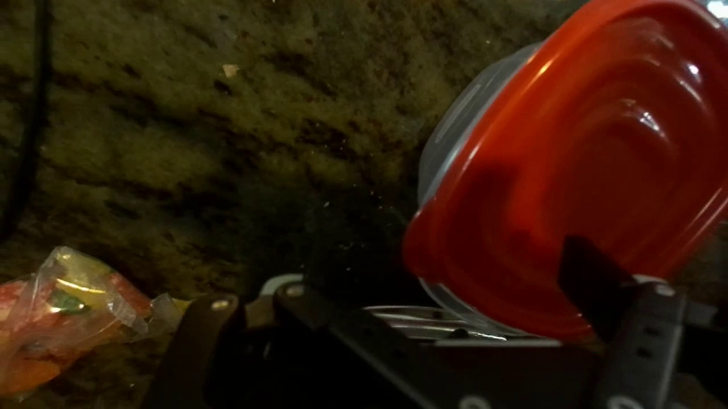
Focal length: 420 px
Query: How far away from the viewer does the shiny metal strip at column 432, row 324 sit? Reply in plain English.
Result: That's 270 mm.
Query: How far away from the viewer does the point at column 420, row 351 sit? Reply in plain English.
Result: That's 86 mm.
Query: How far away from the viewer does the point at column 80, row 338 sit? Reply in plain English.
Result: That's 218 mm.
